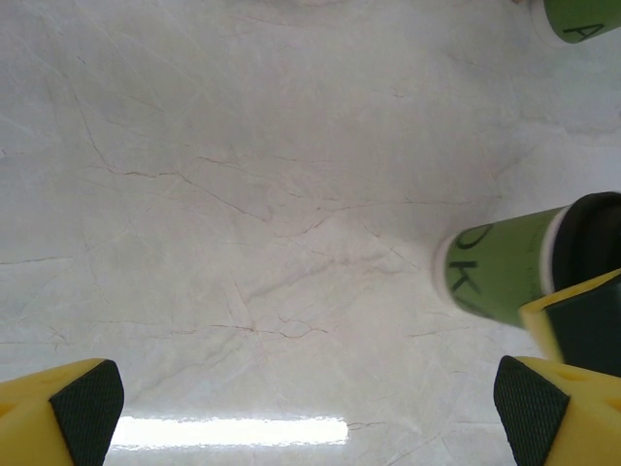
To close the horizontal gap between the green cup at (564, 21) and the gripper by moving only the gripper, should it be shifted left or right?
right
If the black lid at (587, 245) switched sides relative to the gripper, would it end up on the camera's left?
yes
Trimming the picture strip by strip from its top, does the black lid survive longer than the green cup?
yes
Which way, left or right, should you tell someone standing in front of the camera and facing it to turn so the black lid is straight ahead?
left
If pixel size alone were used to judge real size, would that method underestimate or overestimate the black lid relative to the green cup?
overestimate
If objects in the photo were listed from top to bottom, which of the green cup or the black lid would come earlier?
the green cup
